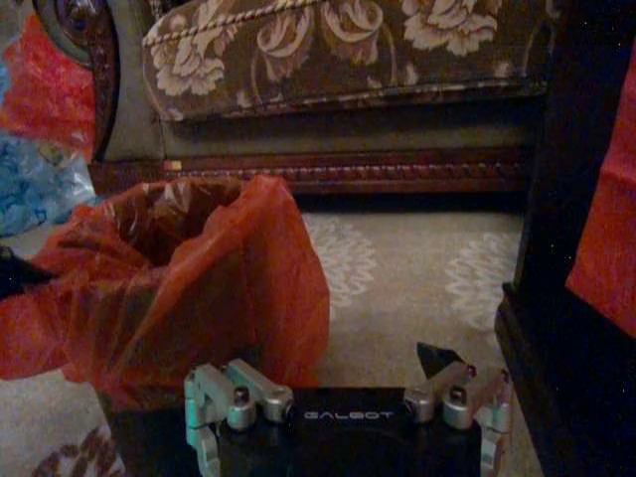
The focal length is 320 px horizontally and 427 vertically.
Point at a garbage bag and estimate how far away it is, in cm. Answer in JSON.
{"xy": [184, 273], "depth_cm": 27.9}
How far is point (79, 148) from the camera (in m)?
1.038
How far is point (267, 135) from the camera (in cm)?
89.9
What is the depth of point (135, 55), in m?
0.867
